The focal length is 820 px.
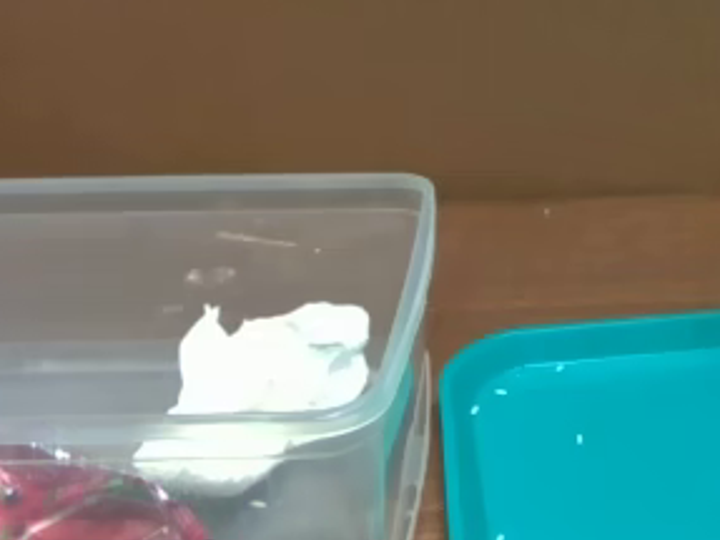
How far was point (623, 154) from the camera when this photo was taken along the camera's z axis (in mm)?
582

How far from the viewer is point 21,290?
0.435 m

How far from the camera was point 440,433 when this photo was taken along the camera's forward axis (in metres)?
0.370

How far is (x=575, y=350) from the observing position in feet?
1.337

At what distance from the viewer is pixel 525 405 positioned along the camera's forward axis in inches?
14.95

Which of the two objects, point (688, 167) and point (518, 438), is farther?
point (688, 167)

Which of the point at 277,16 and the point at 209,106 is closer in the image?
the point at 277,16

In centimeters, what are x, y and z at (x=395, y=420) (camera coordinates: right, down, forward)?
(1.1, 4.5, 24.3)

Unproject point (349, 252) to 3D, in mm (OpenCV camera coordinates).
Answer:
(-3, -8, 390)

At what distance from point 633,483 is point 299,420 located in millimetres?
167

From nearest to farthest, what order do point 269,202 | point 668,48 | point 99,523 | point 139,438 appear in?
point 139,438 → point 99,523 → point 269,202 → point 668,48

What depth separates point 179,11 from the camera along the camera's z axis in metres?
0.599

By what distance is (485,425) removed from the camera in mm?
371

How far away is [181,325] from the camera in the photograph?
430 millimetres

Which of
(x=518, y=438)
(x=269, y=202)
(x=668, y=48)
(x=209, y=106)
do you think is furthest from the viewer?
(x=209, y=106)

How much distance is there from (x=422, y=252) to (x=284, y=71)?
1.094 ft

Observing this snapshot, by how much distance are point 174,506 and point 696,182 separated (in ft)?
1.538

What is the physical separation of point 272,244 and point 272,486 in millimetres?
176

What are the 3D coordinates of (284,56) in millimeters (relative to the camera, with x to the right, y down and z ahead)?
(-49, -148, 598)

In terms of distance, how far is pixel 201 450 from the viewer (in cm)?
23.4

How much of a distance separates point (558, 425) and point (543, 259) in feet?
0.572

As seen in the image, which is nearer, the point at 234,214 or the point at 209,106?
the point at 234,214
